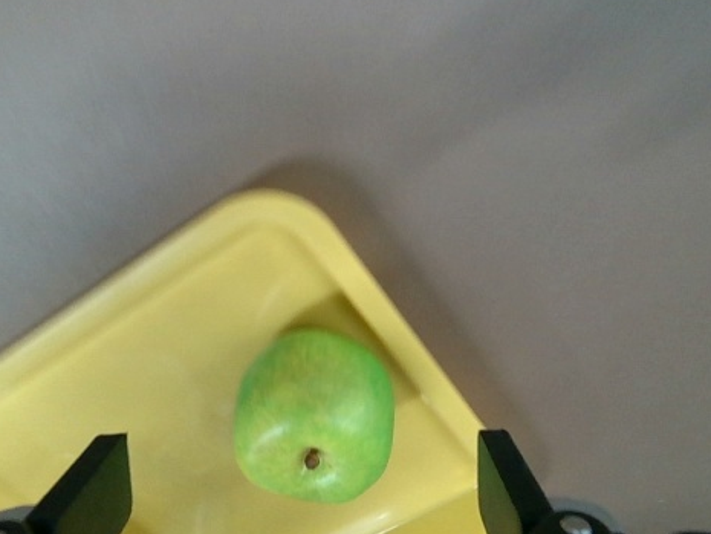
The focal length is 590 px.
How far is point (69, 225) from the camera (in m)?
0.293
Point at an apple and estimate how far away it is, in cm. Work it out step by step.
Position in the image: (314, 415)
Opposite edges: (302, 497), (329, 331)
Span in the image = √((329 - 302)² + (497 - 331)²) = 168 px
Physical span ≈ 7.4 cm
Distance = focal length · physical span / span in the image = 590 · 7.4 / 168 = 26.0 cm
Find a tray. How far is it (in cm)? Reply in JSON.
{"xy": [147, 355], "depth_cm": 31.4}
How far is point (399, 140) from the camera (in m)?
0.277
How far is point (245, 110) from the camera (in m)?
0.271
